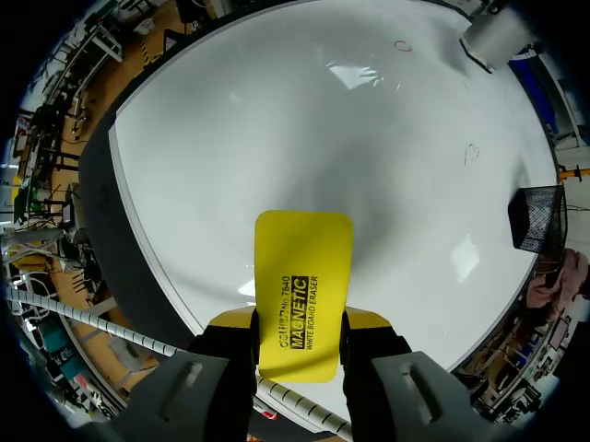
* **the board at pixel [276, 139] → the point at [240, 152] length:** 3.2 cm
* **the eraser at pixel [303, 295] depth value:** 8.8 cm
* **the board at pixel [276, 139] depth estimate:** 14.8 cm
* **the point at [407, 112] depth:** 14.5 cm
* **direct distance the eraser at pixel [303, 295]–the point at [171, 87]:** 25.4 cm
